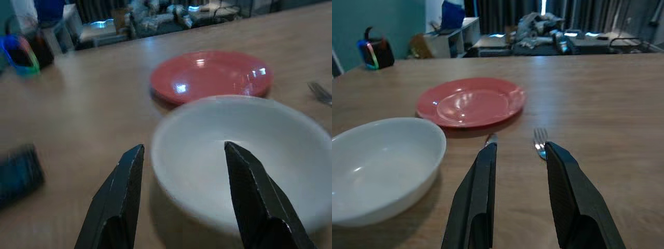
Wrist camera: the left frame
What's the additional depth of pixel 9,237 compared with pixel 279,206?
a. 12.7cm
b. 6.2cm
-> a
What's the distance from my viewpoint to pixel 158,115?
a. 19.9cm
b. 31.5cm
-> b
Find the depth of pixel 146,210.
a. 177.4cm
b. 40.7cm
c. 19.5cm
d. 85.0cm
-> c
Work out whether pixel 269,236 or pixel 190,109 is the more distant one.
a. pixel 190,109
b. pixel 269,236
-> a
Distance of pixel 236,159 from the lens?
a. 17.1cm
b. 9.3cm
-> b
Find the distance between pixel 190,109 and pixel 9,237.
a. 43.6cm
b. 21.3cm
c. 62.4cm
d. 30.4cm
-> b
